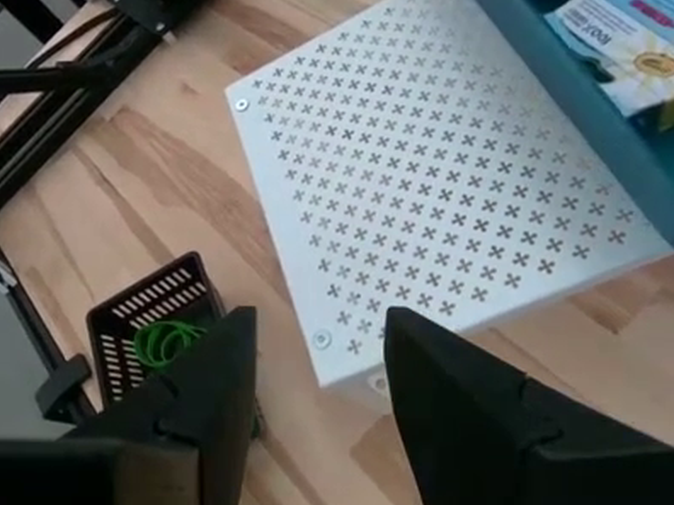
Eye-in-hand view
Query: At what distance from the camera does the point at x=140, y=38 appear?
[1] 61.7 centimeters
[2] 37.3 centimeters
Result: 1
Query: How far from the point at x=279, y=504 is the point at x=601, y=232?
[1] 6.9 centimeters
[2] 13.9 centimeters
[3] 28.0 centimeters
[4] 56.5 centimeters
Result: 3
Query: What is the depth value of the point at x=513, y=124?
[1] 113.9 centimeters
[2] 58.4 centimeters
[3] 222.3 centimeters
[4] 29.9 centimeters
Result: 4
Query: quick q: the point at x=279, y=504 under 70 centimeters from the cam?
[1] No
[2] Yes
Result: 2
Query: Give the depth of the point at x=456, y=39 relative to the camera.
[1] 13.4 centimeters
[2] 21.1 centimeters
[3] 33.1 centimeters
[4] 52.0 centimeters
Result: 3
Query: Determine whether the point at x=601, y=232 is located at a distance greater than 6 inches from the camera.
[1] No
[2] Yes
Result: 2
